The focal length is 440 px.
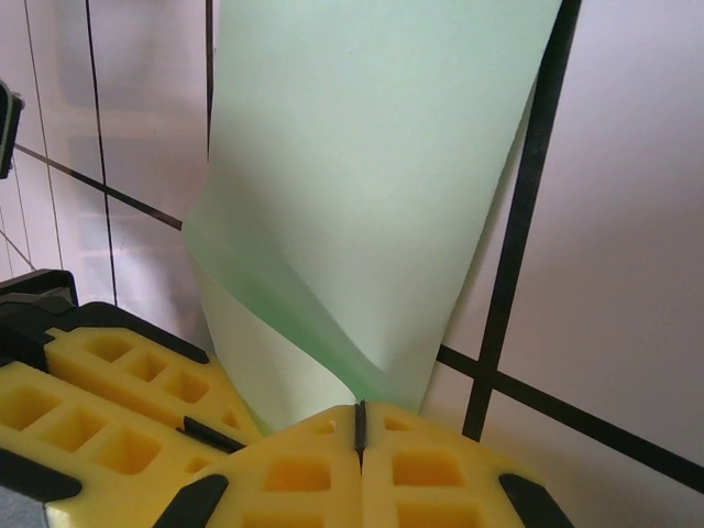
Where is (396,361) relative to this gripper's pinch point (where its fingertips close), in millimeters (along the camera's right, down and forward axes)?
(8, -14, 5)

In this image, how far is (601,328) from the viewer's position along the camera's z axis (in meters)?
0.067

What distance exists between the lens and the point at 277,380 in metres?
0.123

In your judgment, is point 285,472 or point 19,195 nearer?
point 285,472

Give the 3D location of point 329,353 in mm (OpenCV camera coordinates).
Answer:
(-6, 22, 113)

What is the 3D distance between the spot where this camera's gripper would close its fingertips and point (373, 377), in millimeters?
14

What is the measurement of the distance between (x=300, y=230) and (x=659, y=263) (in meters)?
0.077

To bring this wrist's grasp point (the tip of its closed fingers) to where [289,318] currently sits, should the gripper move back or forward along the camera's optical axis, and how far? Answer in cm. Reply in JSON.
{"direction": "forward", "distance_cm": 2.8}

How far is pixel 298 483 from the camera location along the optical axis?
0.072m

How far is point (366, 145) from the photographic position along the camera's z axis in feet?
0.303

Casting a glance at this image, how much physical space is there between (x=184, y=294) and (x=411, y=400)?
0.355ft

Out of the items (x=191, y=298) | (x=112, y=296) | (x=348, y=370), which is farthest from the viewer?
(x=112, y=296)

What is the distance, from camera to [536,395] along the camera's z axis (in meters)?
0.077

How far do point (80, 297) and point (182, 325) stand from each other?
0.476 feet

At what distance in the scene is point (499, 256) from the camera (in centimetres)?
7.7

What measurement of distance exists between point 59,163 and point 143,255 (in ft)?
0.379

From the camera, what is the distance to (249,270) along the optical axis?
0.132 m

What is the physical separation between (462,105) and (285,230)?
5.8 cm

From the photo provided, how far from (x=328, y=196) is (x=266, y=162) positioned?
0.025 m

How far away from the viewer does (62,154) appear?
0.810ft

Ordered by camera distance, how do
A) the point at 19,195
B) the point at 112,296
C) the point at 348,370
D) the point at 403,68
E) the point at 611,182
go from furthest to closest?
the point at 19,195 → the point at 112,296 → the point at 348,370 → the point at 403,68 → the point at 611,182

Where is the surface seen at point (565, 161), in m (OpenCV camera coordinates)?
(0.033, -0.017, 0.066)

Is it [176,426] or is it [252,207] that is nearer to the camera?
[176,426]

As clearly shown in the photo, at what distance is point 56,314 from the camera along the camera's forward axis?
0.380 ft

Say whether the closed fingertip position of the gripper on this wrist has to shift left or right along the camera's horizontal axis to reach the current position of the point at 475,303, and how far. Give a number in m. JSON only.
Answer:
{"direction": "right", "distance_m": 0.021}

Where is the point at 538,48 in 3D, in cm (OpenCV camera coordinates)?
(2.9, -3.4, 6.6)
